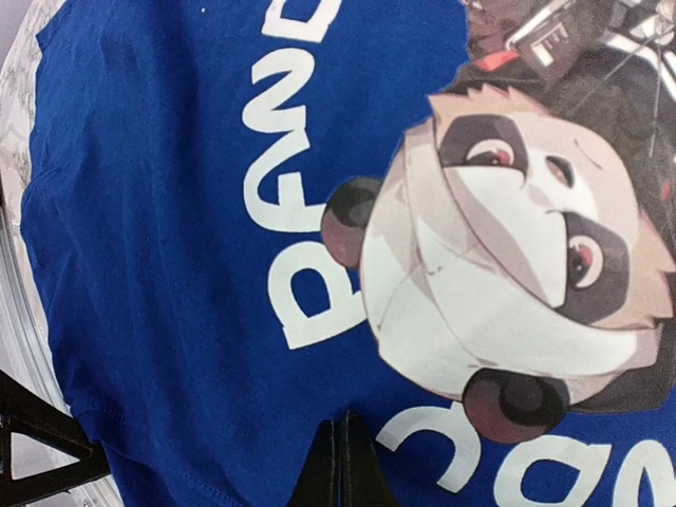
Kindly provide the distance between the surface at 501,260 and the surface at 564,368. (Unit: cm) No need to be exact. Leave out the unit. 3
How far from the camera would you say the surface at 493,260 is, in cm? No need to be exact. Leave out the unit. 8
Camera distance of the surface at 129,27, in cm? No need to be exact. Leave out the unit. 14
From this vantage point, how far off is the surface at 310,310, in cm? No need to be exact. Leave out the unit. 10
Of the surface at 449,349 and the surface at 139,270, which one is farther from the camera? surface at 139,270
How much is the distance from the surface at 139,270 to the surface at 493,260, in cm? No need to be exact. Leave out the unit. 13
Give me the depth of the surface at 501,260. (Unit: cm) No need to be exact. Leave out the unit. 8
